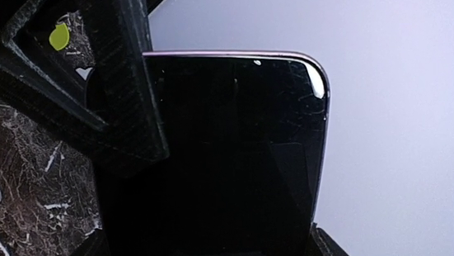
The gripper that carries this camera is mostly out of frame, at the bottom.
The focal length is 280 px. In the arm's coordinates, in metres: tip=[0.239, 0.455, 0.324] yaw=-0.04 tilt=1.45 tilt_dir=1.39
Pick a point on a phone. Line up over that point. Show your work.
Phone: at (211, 224)
Where the gripper would land: (207, 246)
Offset right in the picture ≈ -0.012 m
Offset up in the picture ≈ 0.000 m
Picture right, in the arm's axes = (cos(yaw), sin(yaw)) = (cos(-0.04), sin(-0.04)) = (0.999, -0.040)
Picture up, in the arm's axes = (-sin(yaw), cos(yaw)) = (0.040, 0.999)
Move = offset right * picture right + offset up * picture up = -0.012 * (0.999, -0.040) + 0.000 * (0.040, 0.999) = (-0.012, 0.000) m
Target = tip + move = (0.239, 0.455) + (-0.012, 0.000) = (0.227, 0.455) m
Length of the move = sqrt((-0.012)^2 + 0.000^2) = 0.012 m
Lined up before the move (within 0.02 m)? 0.012 < 0.02, so yes
